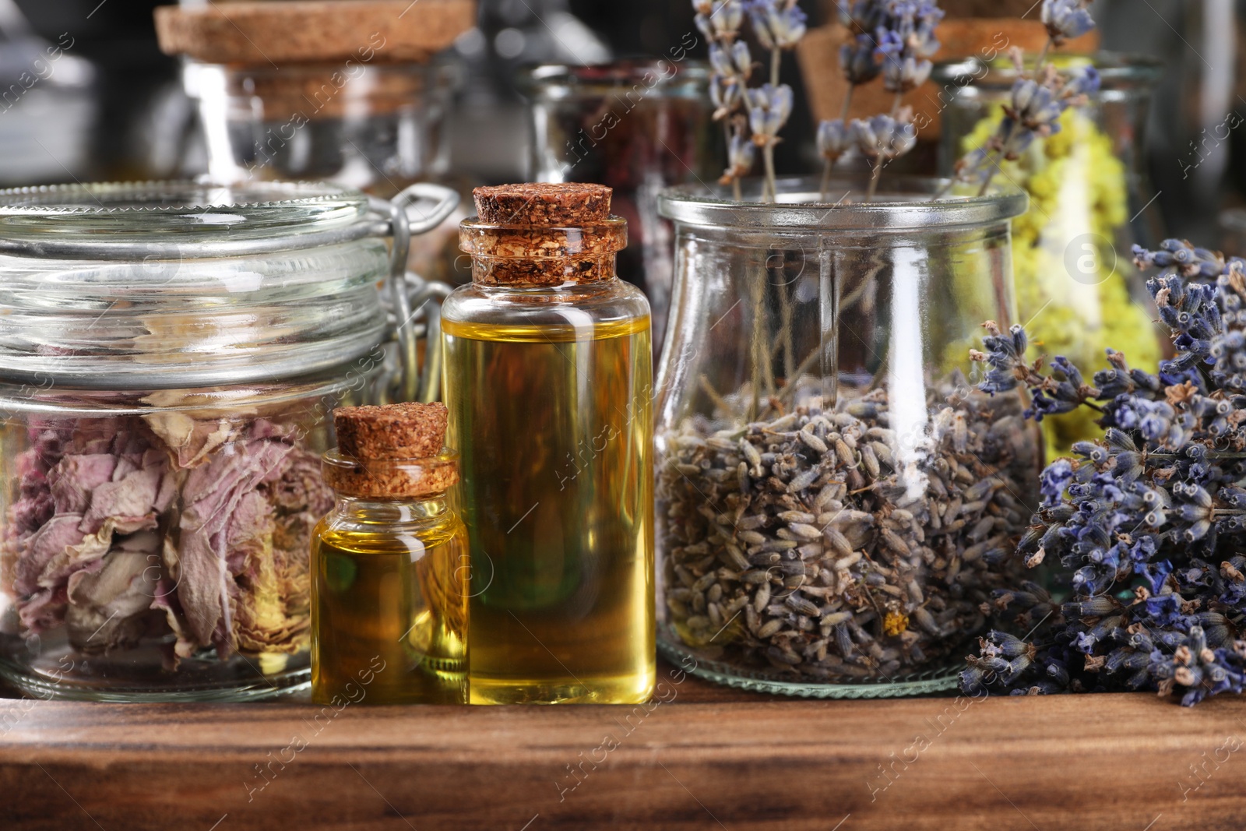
<question>Depth to the glass jar with dried lavender buds at (x=836, y=436), please. I need it in cm. Round it. Answer in a sentence.</question>
<answer>The glass jar with dried lavender buds at (x=836, y=436) is at a depth of 29 cm.</answer>
<question>Measure the straight-line distance from the large glass bottle at (x=554, y=450) to the glass jar with dried lavender buds at (x=836, y=436). I need it in cm. Round it. Answer in a sentence.</question>
<answer>The distance separating the large glass bottle at (x=554, y=450) and the glass jar with dried lavender buds at (x=836, y=436) is roughly 4 cm.</answer>
<question>Is the point at (x=324, y=579) less than 70 cm out from the lens? Return a boolean.</question>
<answer>true</answer>
<question>How far do you reckon the point at (x=324, y=579) is from the point at (x=626, y=667)? I need it in cm. Round it. Answer in a sentence.</question>
<answer>The point at (x=626, y=667) lies at a distance from the point at (x=324, y=579) of about 5 cm.</answer>
<question>Calculate the distance from the point at (x=987, y=681) to the point at (x=839, y=415). I need it in cm. Round it. Answer in a sentence.</question>
<answer>In the real scene, the point at (x=987, y=681) and the point at (x=839, y=415) are separated by 5 cm, point to point.</answer>
<question>Tell me how far into the scene the large glass bottle at (x=554, y=450) sits, measured from the camera. I need it in cm. Round it. Answer in a sentence.</question>
<answer>From the lens, the large glass bottle at (x=554, y=450) is about 29 cm away.</answer>
<question>What's the depth to the point at (x=626, y=667)? I need it in cm. Round it. Answer in a sentence.</question>
<answer>Relative to the camera, the point at (x=626, y=667) sits at a depth of 29 cm.</answer>
<question>Along the viewing direction, how far away is the point at (x=839, y=415)? I need it in cm. Round it. Answer in a sentence.</question>
<answer>The photo places the point at (x=839, y=415) at a depth of 29 cm.</answer>
